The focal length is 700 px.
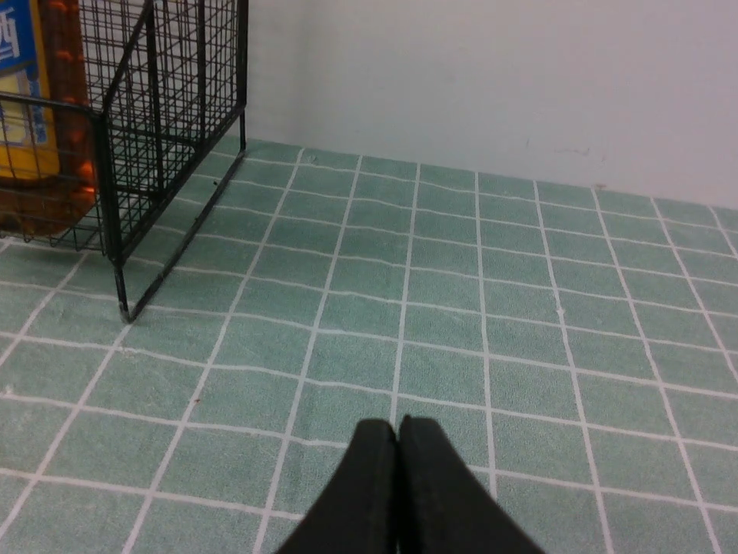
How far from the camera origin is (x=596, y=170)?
58.4 centimetres

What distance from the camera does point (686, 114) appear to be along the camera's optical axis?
0.547 meters

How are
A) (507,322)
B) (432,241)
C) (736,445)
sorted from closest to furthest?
(736,445)
(507,322)
(432,241)

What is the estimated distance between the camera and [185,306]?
0.415 m

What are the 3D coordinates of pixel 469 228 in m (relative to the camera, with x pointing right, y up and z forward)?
(0.075, 0.036, 0.521)

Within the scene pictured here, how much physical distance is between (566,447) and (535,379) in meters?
0.050

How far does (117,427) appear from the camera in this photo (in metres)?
0.328

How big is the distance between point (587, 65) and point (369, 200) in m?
0.195

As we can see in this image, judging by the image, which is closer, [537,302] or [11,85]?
[11,85]

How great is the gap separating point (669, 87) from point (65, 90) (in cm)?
42.6

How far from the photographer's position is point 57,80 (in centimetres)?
39.2

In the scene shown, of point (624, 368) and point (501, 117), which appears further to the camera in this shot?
point (501, 117)

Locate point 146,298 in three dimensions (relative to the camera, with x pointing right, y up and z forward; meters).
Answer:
(-0.131, -0.012, 0.411)

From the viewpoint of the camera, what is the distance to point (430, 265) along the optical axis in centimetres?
47.7

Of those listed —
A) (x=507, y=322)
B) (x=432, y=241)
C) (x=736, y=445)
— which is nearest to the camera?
(x=736, y=445)

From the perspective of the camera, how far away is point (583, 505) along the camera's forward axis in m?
0.316

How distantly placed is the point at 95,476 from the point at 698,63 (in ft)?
1.612

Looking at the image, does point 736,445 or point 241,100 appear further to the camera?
point 241,100

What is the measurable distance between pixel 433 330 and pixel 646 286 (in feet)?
0.538

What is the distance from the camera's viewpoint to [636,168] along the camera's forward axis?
1.896 ft

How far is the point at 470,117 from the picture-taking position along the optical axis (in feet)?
1.874

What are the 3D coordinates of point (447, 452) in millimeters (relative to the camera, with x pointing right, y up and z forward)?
(11, -25, 100)

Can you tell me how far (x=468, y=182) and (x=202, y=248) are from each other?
23.4 cm
